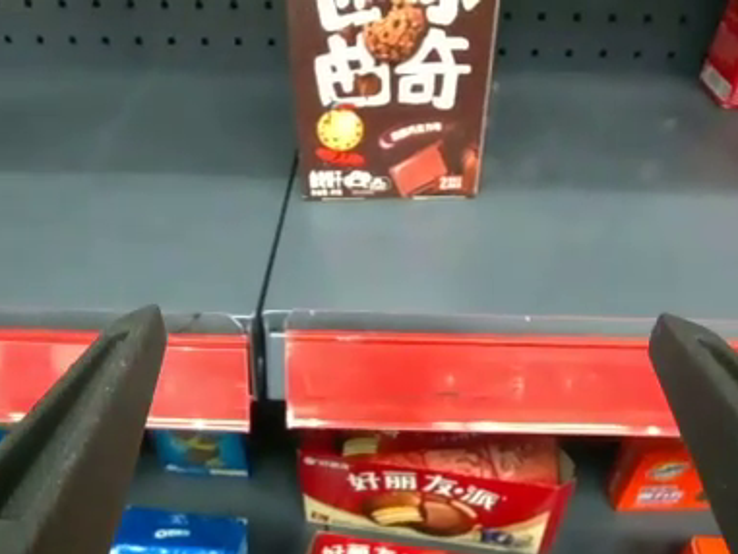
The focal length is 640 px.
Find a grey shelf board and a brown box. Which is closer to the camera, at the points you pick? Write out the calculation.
Grey shelf board: pixel (49, 196), depth ≈ 34.1 cm
Brown box: pixel (394, 57), depth ≈ 30.1 cm
Compare the depths: 30.1 < 34.1
Closer: brown box
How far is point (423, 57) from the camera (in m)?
0.30
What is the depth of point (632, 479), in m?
0.63
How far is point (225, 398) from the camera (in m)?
0.28
